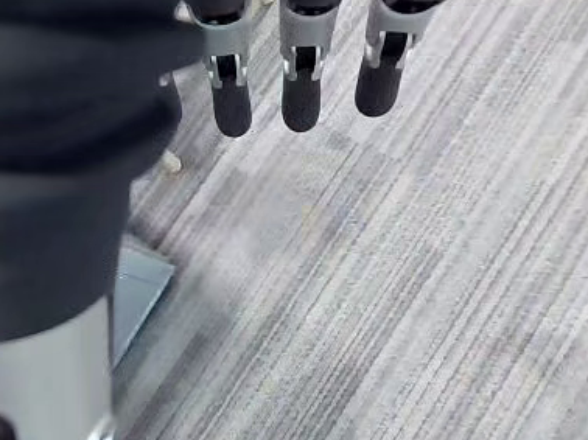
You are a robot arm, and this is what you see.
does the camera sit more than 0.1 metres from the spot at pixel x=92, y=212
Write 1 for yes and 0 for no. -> 0
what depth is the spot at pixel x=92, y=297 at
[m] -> 0.064 metres
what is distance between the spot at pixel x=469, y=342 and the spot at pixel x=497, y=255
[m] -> 0.103 metres
